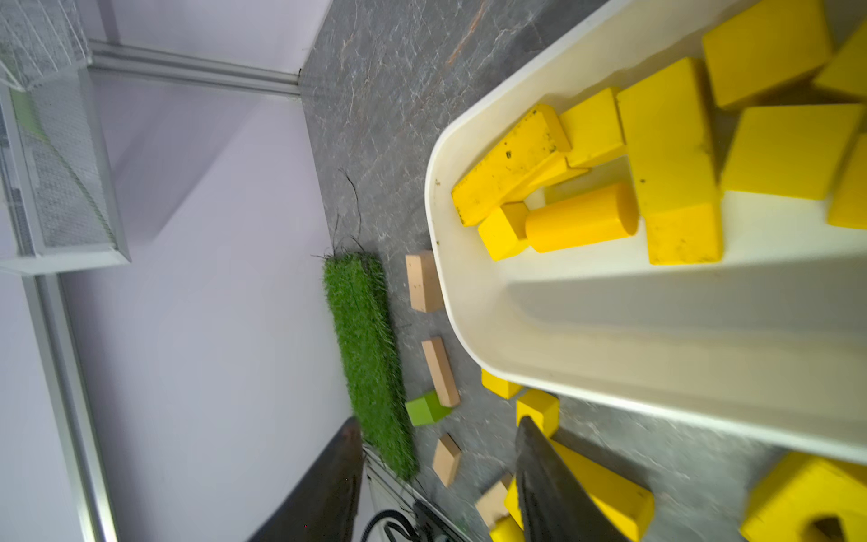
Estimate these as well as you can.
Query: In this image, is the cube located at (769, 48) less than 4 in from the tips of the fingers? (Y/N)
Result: N.
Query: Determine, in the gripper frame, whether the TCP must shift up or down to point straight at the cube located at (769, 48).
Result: Up.
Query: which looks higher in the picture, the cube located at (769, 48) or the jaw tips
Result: The cube located at (769, 48).
